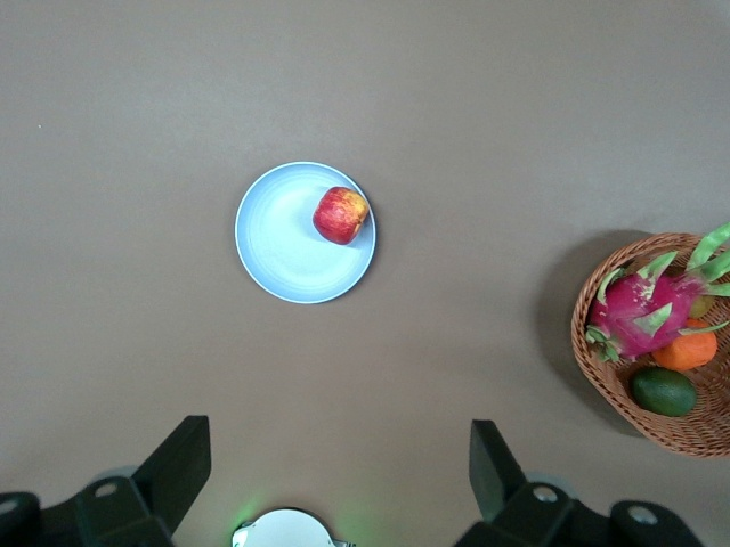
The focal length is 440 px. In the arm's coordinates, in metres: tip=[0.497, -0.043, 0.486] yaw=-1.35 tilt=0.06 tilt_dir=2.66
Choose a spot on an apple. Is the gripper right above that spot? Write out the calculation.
Apple: at (340, 215)
Spot straight below the gripper: (374, 276)
Gap right in the picture ≈ -0.041 m
Gap up in the picture ≈ 0.088 m
Picture right, in the arm's axes = (cos(yaw), sin(yaw)) = (cos(-1.35), sin(-1.35)) = (0.219, -0.976)
Picture up, in the arm's axes = (-sin(yaw), cos(yaw)) = (0.976, 0.219)
Move = gap right × picture right + gap up × picture up = -0.041 × (0.219, -0.976) + 0.088 × (0.976, 0.219) = (0.077, 0.059) m
Target = tip + move = (0.497, -0.043) + (0.077, 0.059) = (0.574, 0.016) m
Length of the move = √(0.077² + 0.059²) = 0.097 m
Lined up (within 0.02 m)? 0.097 ≥ 0.02, so no
